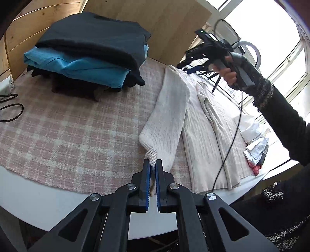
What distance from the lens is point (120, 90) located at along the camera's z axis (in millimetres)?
288

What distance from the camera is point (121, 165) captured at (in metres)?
0.196

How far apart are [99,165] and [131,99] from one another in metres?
0.177

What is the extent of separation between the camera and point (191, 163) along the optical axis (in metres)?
0.271

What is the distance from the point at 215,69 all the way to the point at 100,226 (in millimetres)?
320

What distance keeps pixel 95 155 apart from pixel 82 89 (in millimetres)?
165

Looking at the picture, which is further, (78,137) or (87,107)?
(87,107)

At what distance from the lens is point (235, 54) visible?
0.563 ft

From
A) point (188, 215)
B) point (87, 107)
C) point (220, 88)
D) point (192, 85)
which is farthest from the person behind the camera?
point (220, 88)

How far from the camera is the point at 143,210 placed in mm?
64

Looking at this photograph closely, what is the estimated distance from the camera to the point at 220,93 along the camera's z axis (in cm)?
83.1

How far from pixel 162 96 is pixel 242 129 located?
62.9cm

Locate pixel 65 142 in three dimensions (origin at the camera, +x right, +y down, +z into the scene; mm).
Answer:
(-152, 19, 164)

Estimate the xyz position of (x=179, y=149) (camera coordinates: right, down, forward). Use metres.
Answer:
(0.064, 0.044, 0.281)

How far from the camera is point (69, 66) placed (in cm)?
14.7

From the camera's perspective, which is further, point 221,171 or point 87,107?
point 221,171

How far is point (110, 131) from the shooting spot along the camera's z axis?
8.63 inches

